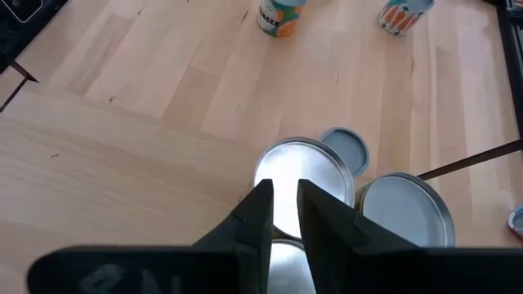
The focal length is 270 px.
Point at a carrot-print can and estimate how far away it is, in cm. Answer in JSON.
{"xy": [280, 11], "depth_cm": 36.7}
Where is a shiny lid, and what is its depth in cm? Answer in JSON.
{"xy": [298, 158], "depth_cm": 17.7}
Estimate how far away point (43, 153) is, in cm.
23.7
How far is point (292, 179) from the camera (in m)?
0.169
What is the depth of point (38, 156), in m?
0.235
